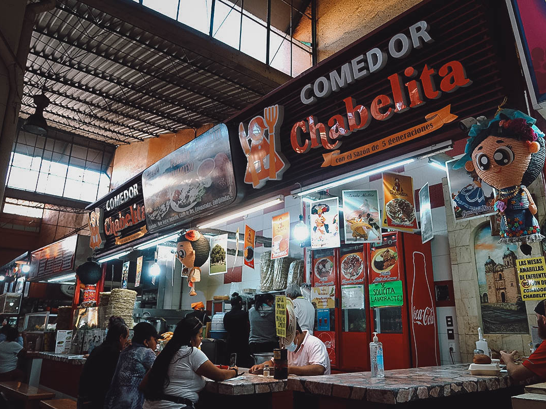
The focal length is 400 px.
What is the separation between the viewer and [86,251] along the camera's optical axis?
11082mm

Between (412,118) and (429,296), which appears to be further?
(429,296)

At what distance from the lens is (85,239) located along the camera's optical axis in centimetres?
1109

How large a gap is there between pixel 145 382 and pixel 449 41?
3907mm

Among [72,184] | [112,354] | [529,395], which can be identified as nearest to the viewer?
[529,395]

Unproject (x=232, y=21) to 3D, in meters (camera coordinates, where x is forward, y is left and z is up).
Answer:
(9.40, 0.95, 4.29)

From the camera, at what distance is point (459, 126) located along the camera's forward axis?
10.7 ft

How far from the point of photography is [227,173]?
18.5 feet

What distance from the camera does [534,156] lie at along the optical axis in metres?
2.56

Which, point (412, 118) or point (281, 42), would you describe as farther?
point (281, 42)

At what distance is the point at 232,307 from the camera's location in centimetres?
755

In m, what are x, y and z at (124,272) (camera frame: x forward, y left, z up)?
(9.77, 3.58, -1.65)

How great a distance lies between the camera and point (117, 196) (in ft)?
30.1

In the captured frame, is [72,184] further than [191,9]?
Yes

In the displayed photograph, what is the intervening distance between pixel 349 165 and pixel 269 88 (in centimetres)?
613

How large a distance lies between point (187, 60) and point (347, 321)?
246 inches

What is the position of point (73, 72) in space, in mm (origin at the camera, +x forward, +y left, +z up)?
(10299, 5033, 3349)

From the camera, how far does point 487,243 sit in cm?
519

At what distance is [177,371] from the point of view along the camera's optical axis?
3455 millimetres

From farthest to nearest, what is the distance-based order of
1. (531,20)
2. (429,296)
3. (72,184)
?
(72,184) → (429,296) → (531,20)

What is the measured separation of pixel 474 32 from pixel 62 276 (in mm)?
12738

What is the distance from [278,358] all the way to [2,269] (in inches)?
831

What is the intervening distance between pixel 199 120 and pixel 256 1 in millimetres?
3607
